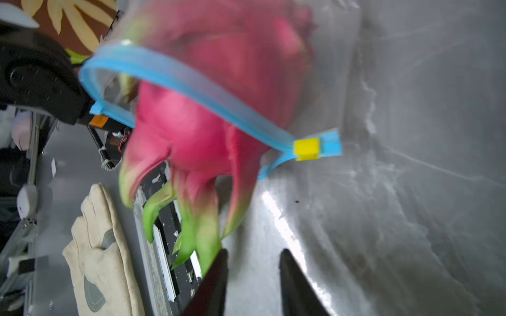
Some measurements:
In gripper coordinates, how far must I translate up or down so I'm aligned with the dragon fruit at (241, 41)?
9.6 centimetres up
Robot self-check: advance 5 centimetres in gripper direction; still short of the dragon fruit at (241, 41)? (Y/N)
N
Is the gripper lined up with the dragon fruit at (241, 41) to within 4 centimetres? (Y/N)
N
